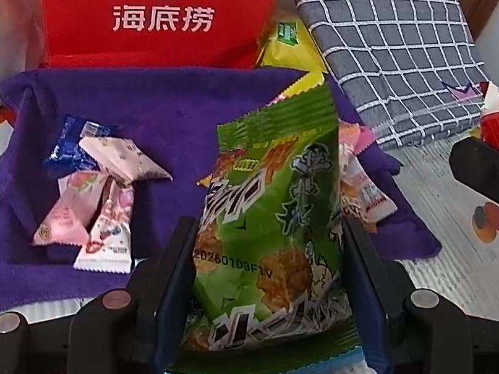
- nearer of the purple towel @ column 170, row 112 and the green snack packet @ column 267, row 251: the green snack packet
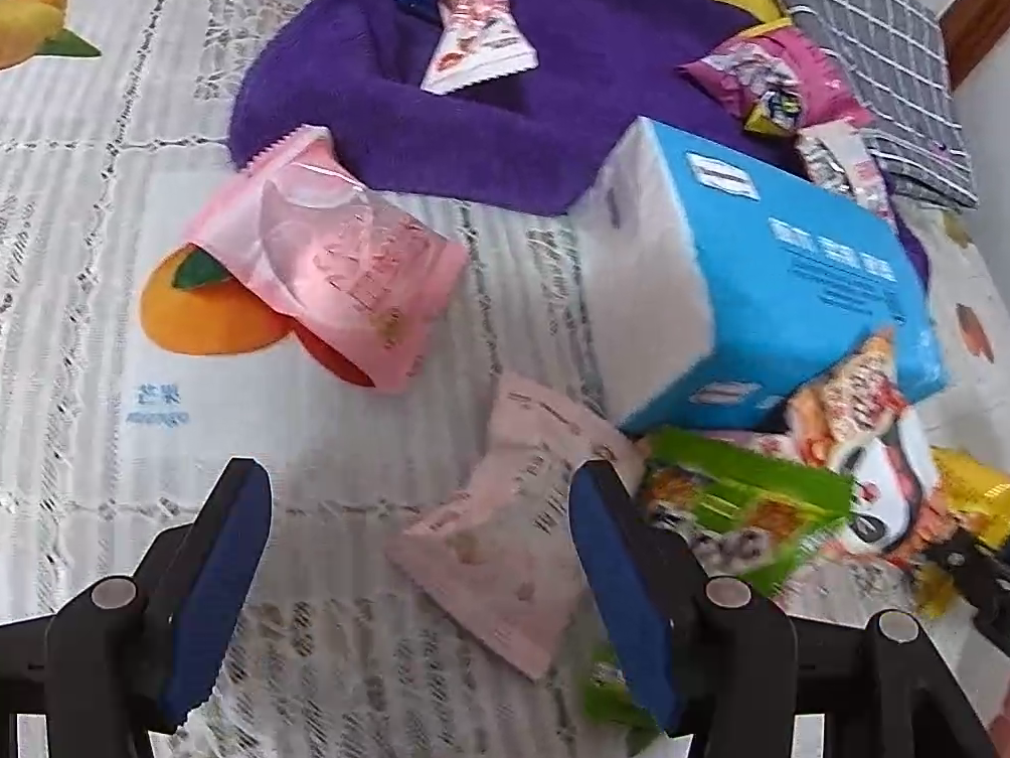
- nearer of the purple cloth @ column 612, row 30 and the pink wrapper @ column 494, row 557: the pink wrapper
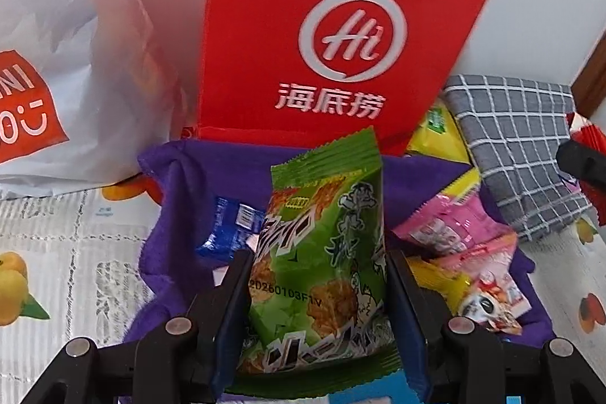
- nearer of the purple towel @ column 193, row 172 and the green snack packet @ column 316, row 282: the green snack packet
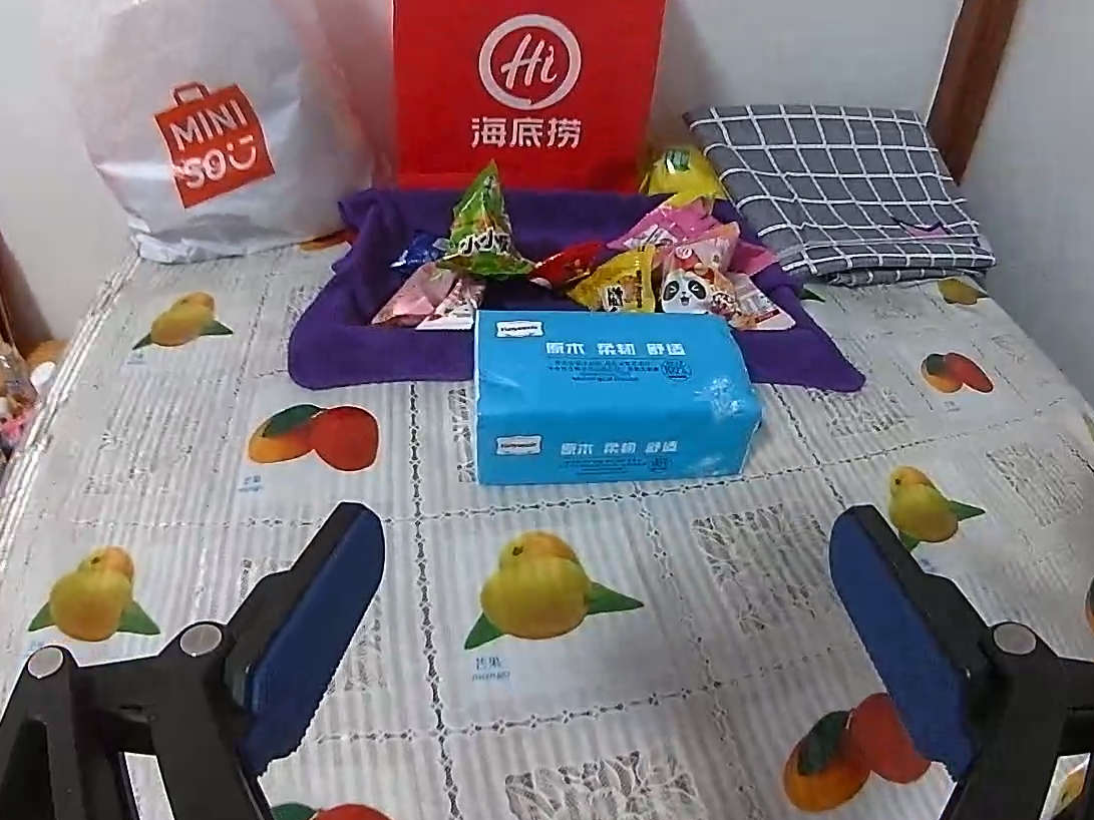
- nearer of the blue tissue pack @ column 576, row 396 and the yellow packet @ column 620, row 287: the blue tissue pack
